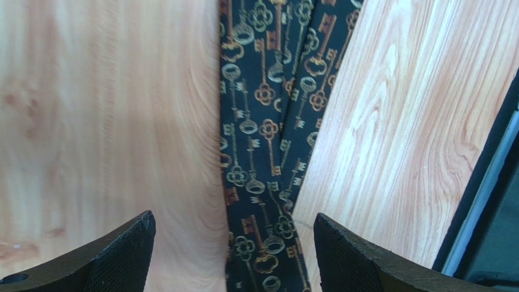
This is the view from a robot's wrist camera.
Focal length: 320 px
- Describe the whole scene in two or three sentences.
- A long strip of dark, fabric-like material printed with old-fashioned keys lies on a light wood-grain surface. Two black gripper fingers reach in from the bottom, one on each side of the strip. A dark, blue-tinted edge of something runs along the right side, and the left part of the view is blurry.
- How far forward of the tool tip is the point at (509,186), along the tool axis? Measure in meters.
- 0.058 metres.
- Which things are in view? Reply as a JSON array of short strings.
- ["dark key-patterned strip", "light wood-grain surface", "two black gripper fingers", "dark blue-tinted edge at the right"]
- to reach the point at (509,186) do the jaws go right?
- Yep.
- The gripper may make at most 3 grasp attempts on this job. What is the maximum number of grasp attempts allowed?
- 3 attempts
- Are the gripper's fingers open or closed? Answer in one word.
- Open
